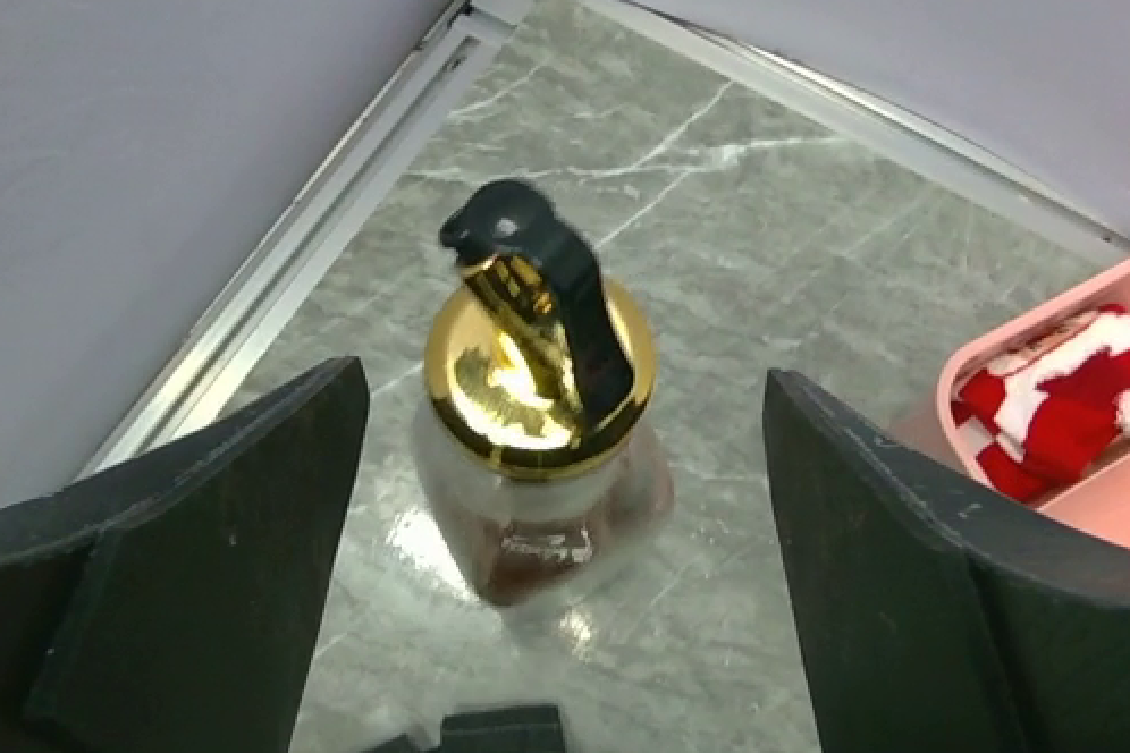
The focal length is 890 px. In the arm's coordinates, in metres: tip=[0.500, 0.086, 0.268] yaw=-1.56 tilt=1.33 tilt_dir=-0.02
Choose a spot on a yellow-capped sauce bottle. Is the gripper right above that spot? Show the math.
Yellow-capped sauce bottle: pixel (543, 468)
Spot straight below the gripper: (563, 385)
Gap right in the picture ≈ -0.003 m
Gap up in the picture ≈ -0.017 m
Picture right, in the arm's axes = (cos(yaw), sin(yaw)) = (cos(-1.56), sin(-1.56)) = (0.011, -1.000)
Picture up, in the arm's axes = (-sin(yaw), cos(yaw)) = (1.000, 0.011)
Move = gap right × picture right + gap up × picture up = -0.003 × (0.011, -1.000) + (-0.017) × (1.000, 0.011) = (-0.017, 0.003) m
Goal = tip + move = (0.500, 0.086) + (-0.017, 0.003) = (0.483, 0.089) m
Distance to move = √((-0.017)² + 0.003²) = 0.017 m
Lined up (within 0.02 m)? 0.017 < 0.02, so yes
